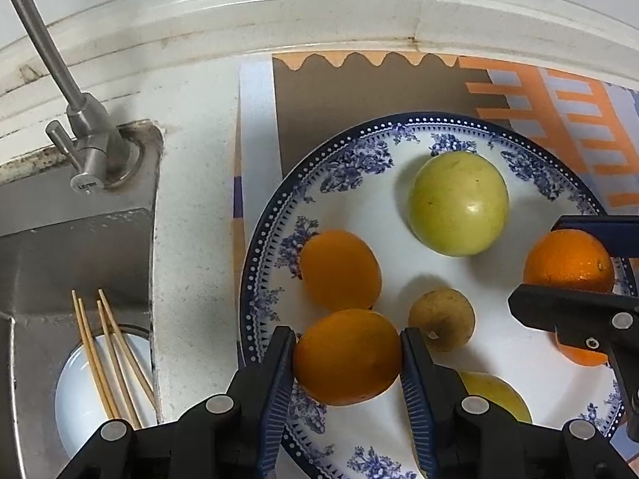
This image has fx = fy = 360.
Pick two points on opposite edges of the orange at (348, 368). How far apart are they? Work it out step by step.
Real size ~ 2.9 cm
Edge pixels: (339, 311), (354, 403)
Size in pixels = sqrt((354 - 339)**2 + (403 - 311)**2) = 93 px
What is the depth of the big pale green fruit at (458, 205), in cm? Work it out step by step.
Real size ~ 4.7 cm
Edge pixels: (458, 151), (458, 256)
Size in pixels = 256 - 151 = 105 px
Distance from the camera = focal length * real size / size in pixels = 360 * 4.7 / 105 = 16.1 cm
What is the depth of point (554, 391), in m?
0.150
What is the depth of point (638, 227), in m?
0.110
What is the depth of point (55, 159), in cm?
19.5
